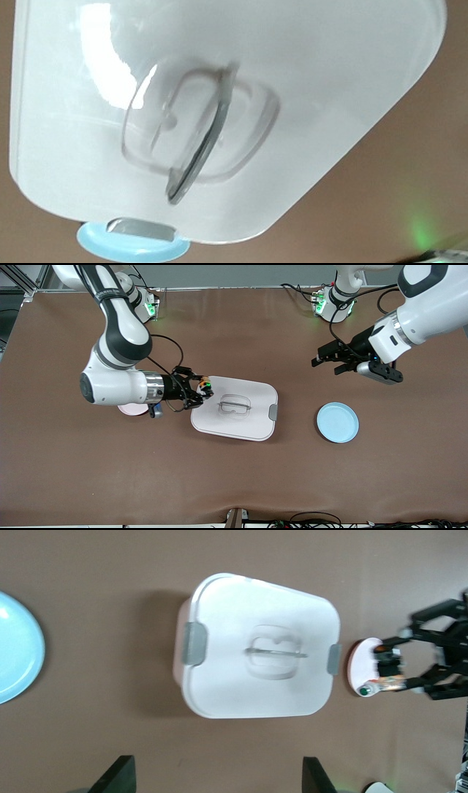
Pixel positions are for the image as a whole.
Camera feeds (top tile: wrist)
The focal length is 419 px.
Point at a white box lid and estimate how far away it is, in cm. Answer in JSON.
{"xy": [199, 43], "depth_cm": 24.7}
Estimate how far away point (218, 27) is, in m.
0.238
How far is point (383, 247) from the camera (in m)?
0.851
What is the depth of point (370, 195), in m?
0.683
